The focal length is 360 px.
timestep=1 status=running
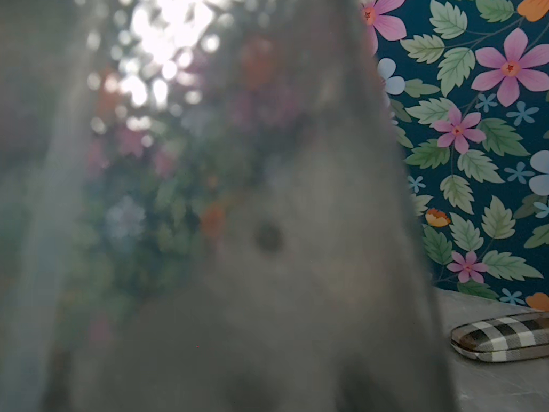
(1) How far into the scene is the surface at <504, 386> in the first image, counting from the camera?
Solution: Roughly 515 mm
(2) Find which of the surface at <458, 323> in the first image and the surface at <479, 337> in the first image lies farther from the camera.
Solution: The surface at <458, 323> in the first image
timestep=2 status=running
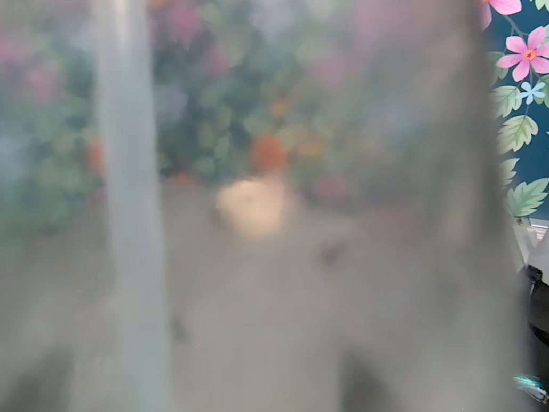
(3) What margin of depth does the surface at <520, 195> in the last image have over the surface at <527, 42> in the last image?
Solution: Roughly 116 mm
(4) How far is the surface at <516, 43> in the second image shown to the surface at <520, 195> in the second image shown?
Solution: Roughly 238 mm
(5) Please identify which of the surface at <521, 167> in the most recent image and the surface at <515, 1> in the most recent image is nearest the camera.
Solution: The surface at <515, 1> in the most recent image
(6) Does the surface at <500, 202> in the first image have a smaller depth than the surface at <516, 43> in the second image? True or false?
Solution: False
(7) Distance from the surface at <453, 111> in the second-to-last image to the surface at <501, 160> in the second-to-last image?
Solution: Roughly 98 mm
